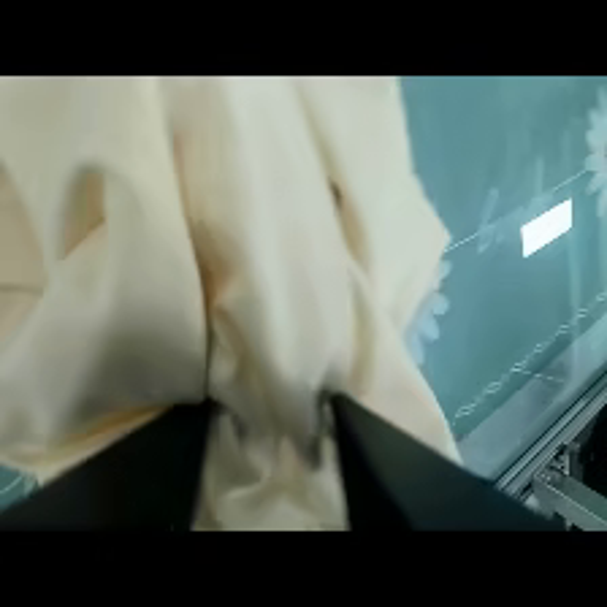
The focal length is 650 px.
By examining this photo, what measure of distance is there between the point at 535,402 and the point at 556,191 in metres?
0.160

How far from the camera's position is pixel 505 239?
443 millimetres

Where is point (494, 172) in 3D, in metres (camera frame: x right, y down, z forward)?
(0.139, -0.093, 0.426)

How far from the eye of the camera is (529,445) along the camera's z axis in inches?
19.77

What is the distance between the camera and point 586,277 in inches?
20.89

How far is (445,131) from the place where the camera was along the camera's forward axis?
1.267ft

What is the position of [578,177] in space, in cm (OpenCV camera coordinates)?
(22.8, -10.6, 50.2)

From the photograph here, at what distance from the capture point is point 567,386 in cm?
53.3

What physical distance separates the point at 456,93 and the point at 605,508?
12.23 inches

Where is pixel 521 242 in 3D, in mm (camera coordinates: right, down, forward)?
(168, -50, 458)

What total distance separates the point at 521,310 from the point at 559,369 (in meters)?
0.085

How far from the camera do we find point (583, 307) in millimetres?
535

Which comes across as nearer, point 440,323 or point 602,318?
point 440,323

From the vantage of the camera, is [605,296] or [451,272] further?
[605,296]

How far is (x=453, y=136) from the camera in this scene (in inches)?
15.45

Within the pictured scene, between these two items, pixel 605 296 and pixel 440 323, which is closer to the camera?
pixel 440 323

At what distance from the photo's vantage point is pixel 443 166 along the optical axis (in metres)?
0.388

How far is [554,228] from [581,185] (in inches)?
2.01

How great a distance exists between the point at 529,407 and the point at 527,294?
9.0cm

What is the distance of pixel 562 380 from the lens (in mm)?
525

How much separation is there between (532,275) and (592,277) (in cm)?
9.8
